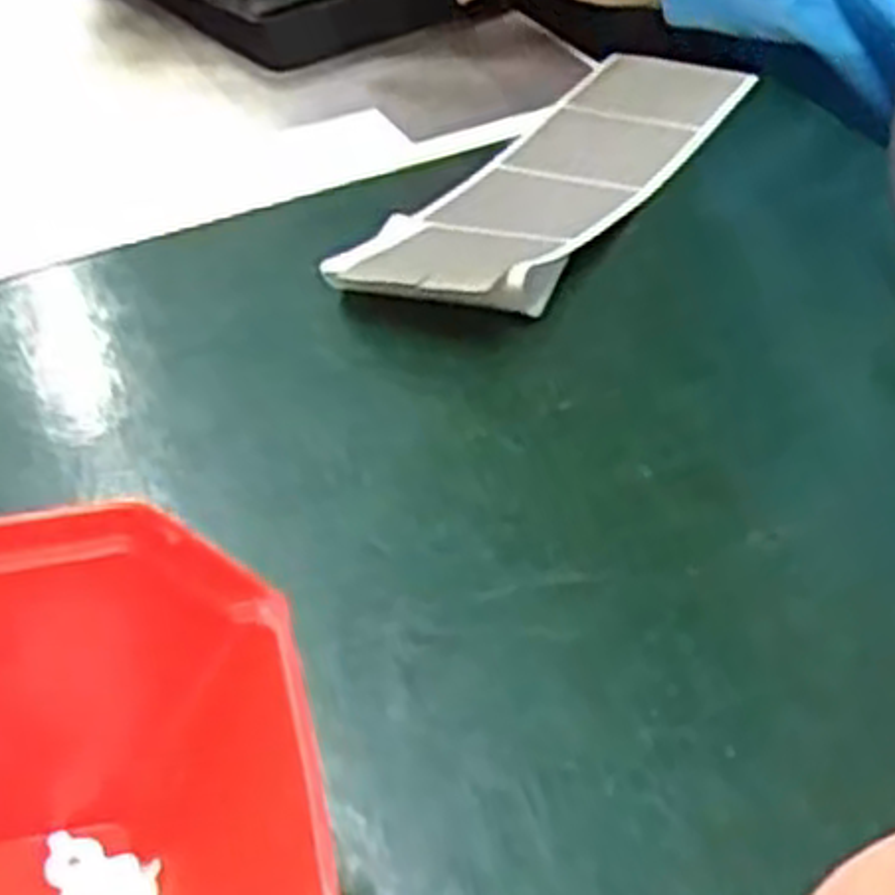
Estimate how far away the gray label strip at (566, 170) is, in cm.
43.4
